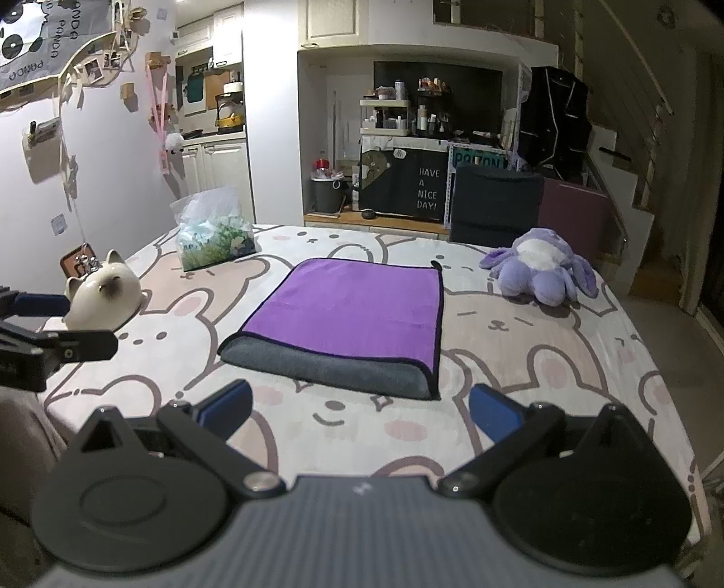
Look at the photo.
The spot at (626, 333) is it farther from camera than the spot at (614, 162)? -> no
which one is more distant the spot at (444, 141) or the spot at (501, 452)
Reply in plain English. -> Between the spot at (444, 141) and the spot at (501, 452), the more distant from the lens is the spot at (444, 141).
Farther one, the spot at (188, 58) or the spot at (217, 293)? Reply in plain English. -> Out of the spot at (188, 58) and the spot at (217, 293), the one further from the camera is the spot at (188, 58).
Find the distance between the spot at (362, 159) and the camera. A rough figure will do. Reply in plain English. -> The image puts the spot at (362, 159) at a depth of 2.2 m.
